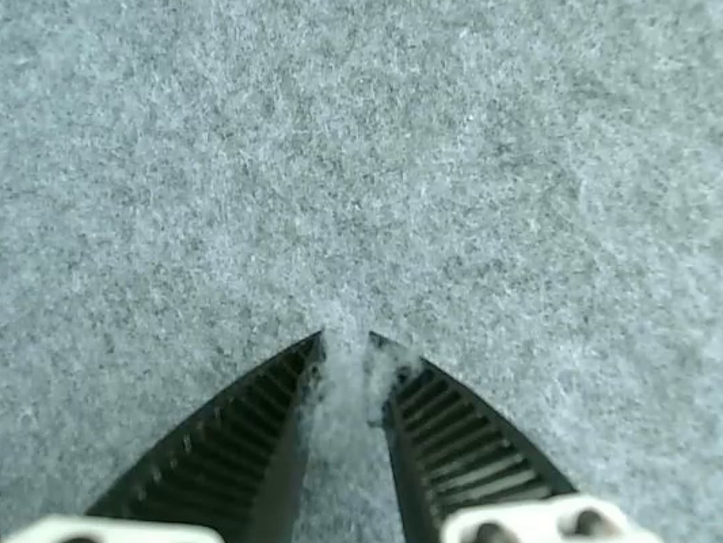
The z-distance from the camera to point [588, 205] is 0.123 m.
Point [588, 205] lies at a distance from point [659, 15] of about 0.042 m.
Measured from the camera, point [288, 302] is 0.132 m away.
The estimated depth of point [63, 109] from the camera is 0.145 m.
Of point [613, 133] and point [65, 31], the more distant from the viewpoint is point [65, 31].
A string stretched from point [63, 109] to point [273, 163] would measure 0.054 m.
